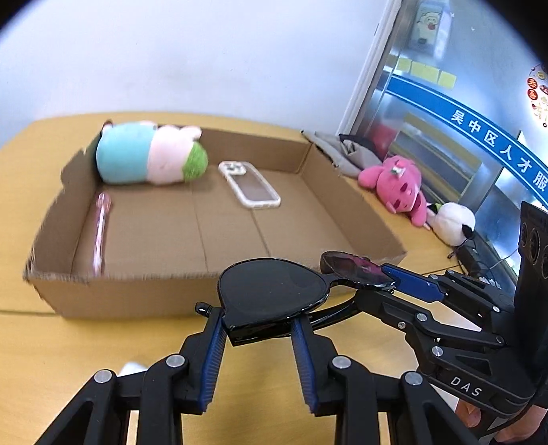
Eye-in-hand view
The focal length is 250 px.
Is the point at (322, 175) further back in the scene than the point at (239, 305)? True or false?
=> True
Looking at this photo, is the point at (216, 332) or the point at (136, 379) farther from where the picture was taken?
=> The point at (216, 332)
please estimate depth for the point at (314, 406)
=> 5.9 centimeters
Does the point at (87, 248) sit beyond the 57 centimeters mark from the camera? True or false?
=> False
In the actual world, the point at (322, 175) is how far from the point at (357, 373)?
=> 46.5 centimeters
